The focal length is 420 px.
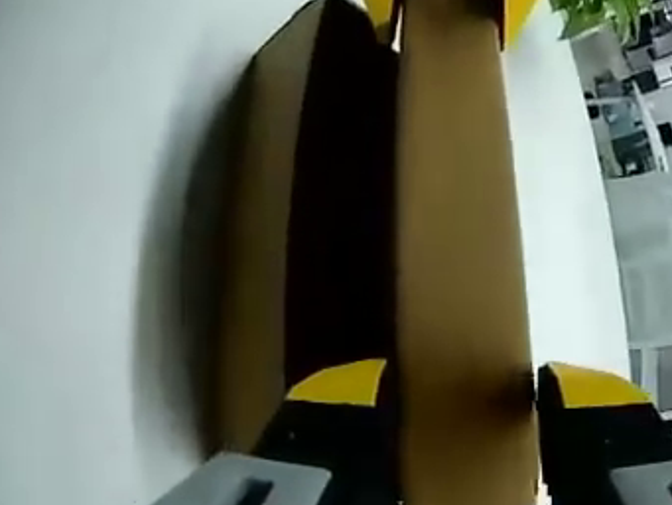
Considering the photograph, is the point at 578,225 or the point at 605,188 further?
the point at 605,188

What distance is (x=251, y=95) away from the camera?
268mm

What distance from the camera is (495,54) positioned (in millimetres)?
133

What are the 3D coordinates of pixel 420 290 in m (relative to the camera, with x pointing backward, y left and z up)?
(-0.114, -0.023, -0.011)

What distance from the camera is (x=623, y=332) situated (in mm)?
770

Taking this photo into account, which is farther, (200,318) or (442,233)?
(200,318)

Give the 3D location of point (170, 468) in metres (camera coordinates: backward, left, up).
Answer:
(-0.207, 0.104, -0.127)

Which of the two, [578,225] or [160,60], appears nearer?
[160,60]

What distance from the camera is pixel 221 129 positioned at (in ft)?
0.877

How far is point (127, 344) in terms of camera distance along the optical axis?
209 millimetres

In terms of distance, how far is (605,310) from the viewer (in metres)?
0.703

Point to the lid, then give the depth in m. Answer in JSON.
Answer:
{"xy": [462, 273], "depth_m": 0.112}

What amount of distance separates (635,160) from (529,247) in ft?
10.770

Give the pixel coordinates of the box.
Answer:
(272, 231)

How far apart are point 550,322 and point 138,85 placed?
1.824ft

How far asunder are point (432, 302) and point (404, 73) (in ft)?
0.263

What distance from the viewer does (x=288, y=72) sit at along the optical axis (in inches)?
8.46

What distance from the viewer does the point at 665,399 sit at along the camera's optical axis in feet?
5.730

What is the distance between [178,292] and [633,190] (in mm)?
1081
